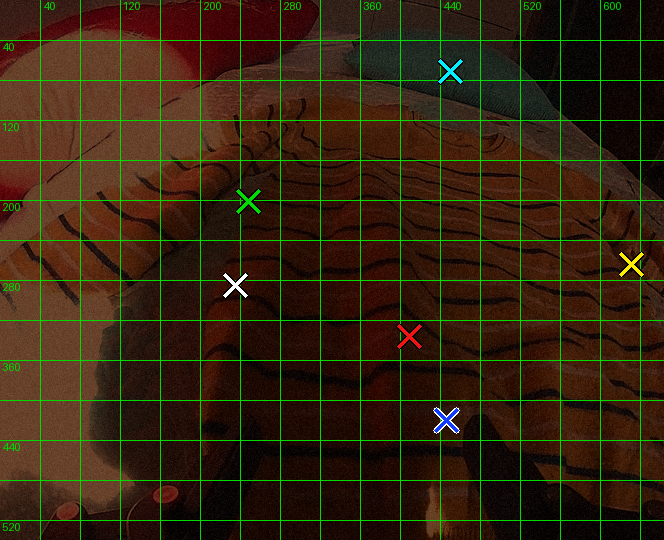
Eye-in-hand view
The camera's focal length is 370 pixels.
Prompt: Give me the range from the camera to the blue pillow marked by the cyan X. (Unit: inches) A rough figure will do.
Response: roughly 23 inches

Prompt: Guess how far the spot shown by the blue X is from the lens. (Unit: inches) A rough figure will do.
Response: roughly 6 inches

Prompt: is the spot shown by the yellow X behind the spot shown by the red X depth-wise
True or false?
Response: true

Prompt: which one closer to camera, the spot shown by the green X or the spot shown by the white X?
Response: the spot shown by the white X

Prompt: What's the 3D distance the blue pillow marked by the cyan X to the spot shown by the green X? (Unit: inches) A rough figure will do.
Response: roughly 20 inches

